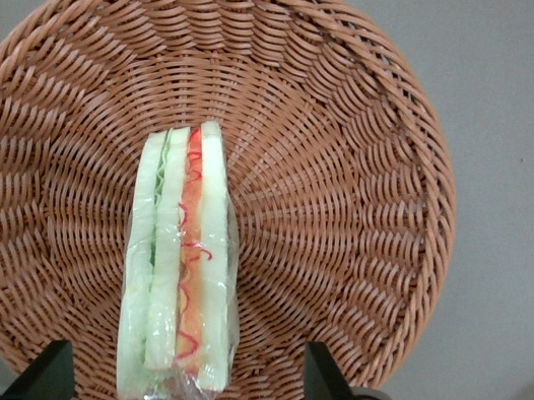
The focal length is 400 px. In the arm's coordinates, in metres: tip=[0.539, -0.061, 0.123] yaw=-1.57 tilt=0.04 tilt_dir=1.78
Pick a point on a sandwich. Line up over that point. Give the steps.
Sandwich: pixel (183, 267)
Spot straight below the gripper: (192, 342)
Offset right in the image ≈ -0.006 m
Offset up in the image ≈ 0.027 m
Image right, in the arm's axes = (cos(yaw), sin(yaw)) = (cos(-1.57), sin(-1.57)) = (0.001, -1.000)
Image up, in the arm's axes = (-sin(yaw), cos(yaw)) = (1.000, 0.001)
Move = offset right × image right + offset up × image up = -0.006 × (0.001, -1.000) + 0.027 × (1.000, 0.001) = (0.027, 0.006) m
Target = tip + move = (0.539, -0.061) + (0.027, 0.006) = (0.566, -0.055) m
Distance to move = √(0.027² + 0.006²) = 0.028 m
Lined up before the move (within 0.02 m)? 0.028 ≥ 0.02, so no
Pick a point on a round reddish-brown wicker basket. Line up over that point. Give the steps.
Round reddish-brown wicker basket: pixel (350, 206)
Spot straight below the gripper: (192, 342)
Offset right in the image ≈ 0.094 m
Offset up in the image ≈ 0.044 m
Image right, in the arm's axes = (cos(yaw), sin(yaw)) = (cos(-1.57), sin(-1.57)) = (0.001, -1.000)
Image up, in the arm's axes = (-sin(yaw), cos(yaw)) = (1.000, 0.001)
Move = offset right × image right + offset up × image up = 0.094 × (0.001, -1.000) + 0.044 × (1.000, 0.001) = (0.044, -0.094) m
Target = tip + move = (0.539, -0.061) + (0.044, -0.094) = (0.583, -0.155) m
Distance to move = √(0.044² + (-0.094)²) = 0.104 m
Lined up before the move (within 0.02 m)? 0.104 ≥ 0.02, so no
